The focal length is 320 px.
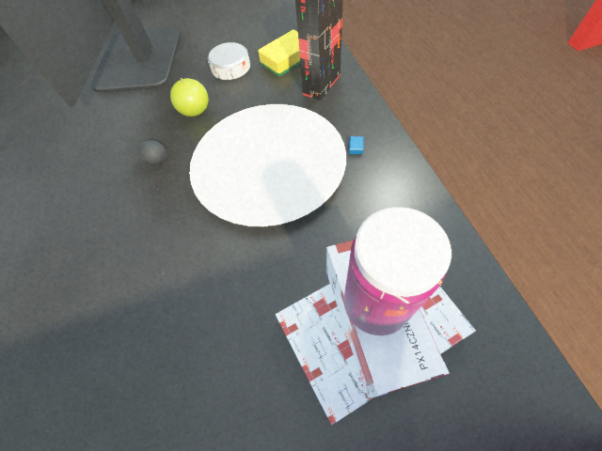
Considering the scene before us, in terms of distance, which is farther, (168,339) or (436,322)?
(168,339)

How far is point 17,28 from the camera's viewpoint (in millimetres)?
430

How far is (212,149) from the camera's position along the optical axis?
0.573 metres

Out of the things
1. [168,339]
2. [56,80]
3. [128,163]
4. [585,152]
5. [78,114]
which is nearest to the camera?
[168,339]

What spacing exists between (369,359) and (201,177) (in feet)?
1.285

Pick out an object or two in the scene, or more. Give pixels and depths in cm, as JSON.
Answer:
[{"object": "jar", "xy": [394, 269], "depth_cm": 19.8}, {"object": "block", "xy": [356, 145], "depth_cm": 55.3}, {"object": "plate", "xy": [267, 164], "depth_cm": 55.8}, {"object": "sponge", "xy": [281, 54], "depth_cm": 66.3}]

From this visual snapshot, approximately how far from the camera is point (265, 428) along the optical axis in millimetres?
370

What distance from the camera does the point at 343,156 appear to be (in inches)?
21.08

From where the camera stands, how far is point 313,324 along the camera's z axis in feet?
1.288

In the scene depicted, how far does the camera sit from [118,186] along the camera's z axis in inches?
22.18

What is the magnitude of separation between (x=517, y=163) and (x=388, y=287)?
1.593 meters

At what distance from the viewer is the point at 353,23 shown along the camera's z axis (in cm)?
209.5

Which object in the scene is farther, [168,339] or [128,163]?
[128,163]

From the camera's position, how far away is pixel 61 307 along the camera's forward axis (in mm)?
461

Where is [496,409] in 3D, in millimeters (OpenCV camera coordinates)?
(219, 206, 363)

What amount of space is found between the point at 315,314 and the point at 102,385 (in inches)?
11.12

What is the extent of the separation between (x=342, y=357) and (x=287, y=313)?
0.273 ft

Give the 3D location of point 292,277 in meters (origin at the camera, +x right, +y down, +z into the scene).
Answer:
(-0.013, 0.074, 0.458)
